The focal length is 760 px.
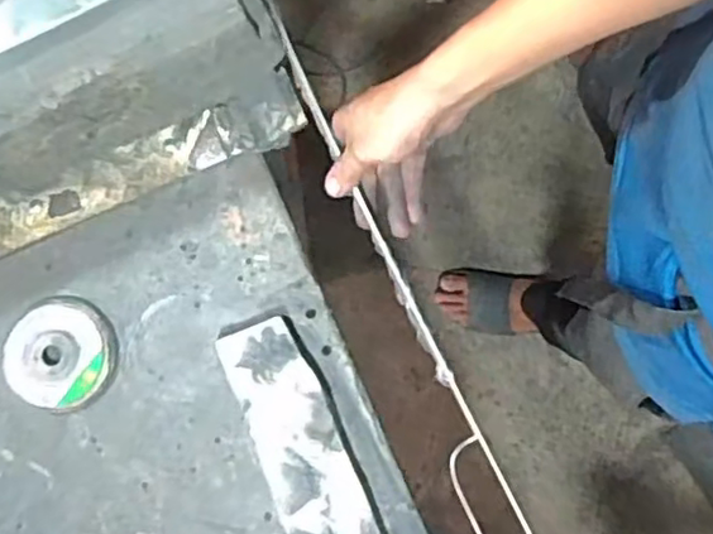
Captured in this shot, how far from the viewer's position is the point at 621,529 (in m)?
1.43

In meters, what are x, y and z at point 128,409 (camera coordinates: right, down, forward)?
(-0.174, 0.107, 0.608)

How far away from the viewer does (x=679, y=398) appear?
0.54m

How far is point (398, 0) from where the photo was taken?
5.109ft

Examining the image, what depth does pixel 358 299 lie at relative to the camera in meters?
1.46

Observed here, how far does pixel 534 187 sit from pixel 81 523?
1.11 m

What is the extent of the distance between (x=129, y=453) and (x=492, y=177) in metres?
1.05

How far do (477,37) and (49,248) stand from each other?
378mm

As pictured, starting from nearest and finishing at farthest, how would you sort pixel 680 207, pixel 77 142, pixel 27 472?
pixel 680 207 < pixel 77 142 < pixel 27 472

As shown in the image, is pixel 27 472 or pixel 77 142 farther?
pixel 27 472

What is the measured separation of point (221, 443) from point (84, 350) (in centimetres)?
12.8

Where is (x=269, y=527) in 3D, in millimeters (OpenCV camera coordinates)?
(-64, 194, 598)

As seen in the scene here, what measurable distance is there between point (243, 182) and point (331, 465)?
0.23m

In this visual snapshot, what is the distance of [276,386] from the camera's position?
581 millimetres

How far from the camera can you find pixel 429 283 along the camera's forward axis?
1.46 meters

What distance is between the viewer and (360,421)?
0.61 metres

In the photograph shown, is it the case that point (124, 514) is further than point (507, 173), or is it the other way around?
point (507, 173)

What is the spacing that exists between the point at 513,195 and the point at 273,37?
3.416 feet

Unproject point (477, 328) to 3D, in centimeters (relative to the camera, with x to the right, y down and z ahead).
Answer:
(23.0, 11.4, 144.4)

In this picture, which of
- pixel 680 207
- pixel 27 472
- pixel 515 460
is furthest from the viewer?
pixel 515 460

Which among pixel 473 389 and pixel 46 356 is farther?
pixel 473 389

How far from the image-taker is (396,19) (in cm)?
155.2

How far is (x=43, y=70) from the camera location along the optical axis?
0.48 metres
